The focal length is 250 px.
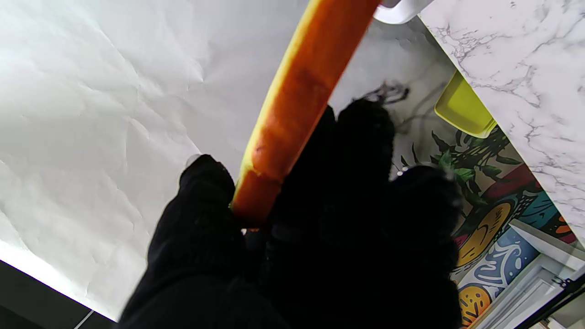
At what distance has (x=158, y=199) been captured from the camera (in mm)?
661

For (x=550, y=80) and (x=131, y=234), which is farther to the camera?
(x=131, y=234)

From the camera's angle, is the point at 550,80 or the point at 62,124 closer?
the point at 550,80

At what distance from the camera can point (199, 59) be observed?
657 mm

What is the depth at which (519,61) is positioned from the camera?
31.8 centimetres

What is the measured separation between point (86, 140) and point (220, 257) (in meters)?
0.763

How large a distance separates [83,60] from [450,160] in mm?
1050

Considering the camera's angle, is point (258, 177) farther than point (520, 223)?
No

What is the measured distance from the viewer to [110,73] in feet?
2.046

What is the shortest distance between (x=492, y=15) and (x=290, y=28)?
497mm

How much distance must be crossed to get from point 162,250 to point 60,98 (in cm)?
79.0

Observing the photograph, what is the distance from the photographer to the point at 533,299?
0.854m

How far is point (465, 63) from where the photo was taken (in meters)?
0.397

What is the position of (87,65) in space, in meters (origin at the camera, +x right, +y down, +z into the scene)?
(-0.488, -0.268, 0.605)

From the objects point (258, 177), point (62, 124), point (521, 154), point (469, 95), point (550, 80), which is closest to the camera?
point (258, 177)

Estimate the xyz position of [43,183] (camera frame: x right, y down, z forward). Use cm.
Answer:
(-59.8, 2.1, 60.5)

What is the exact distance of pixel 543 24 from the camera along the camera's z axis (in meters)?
0.260

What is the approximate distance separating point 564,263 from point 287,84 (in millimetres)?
1260

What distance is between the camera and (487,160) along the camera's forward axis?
77.8cm

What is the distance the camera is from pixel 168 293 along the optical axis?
58 mm

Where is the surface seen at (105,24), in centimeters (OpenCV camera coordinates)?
(-42.0, -34.6, 56.9)

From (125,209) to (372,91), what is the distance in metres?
0.749

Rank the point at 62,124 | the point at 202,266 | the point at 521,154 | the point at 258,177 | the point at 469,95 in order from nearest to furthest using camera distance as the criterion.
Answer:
1. the point at 202,266
2. the point at 258,177
3. the point at 521,154
4. the point at 62,124
5. the point at 469,95
